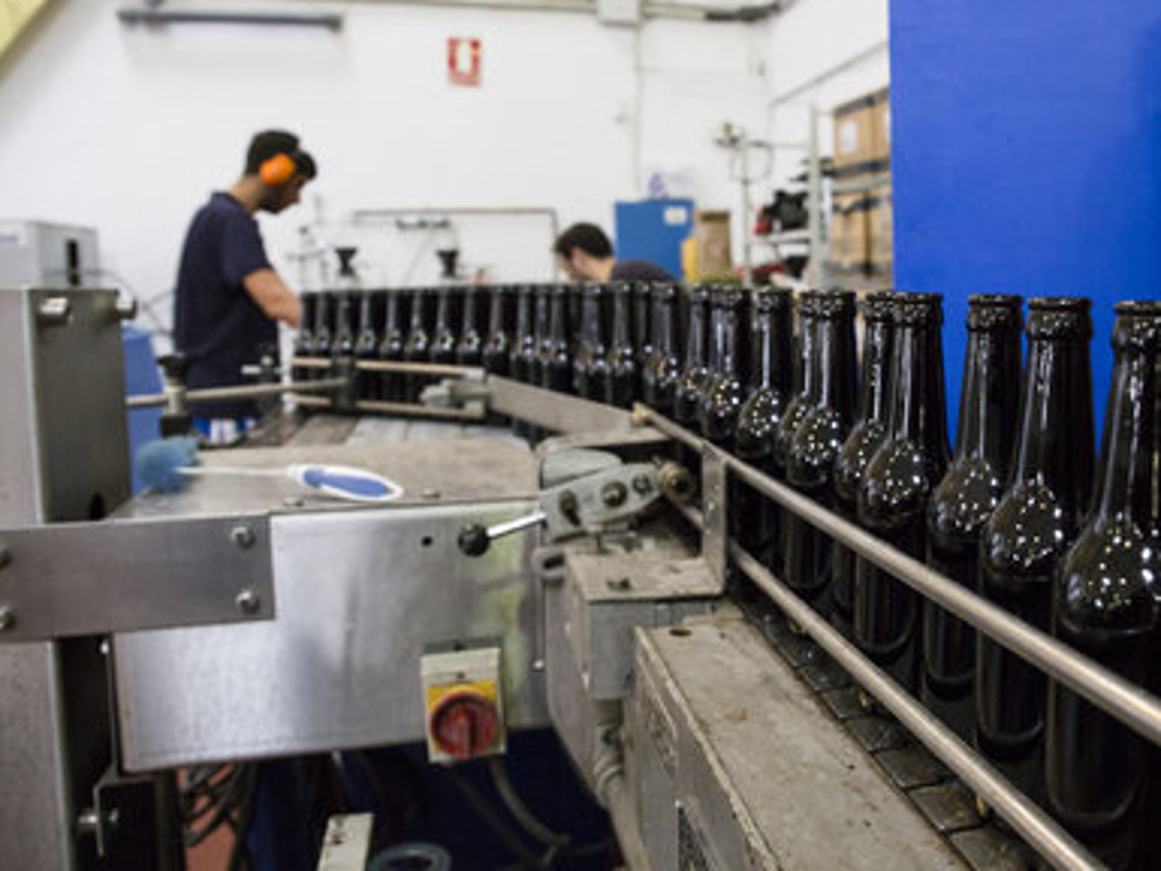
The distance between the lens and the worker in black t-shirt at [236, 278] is 3.157 meters.
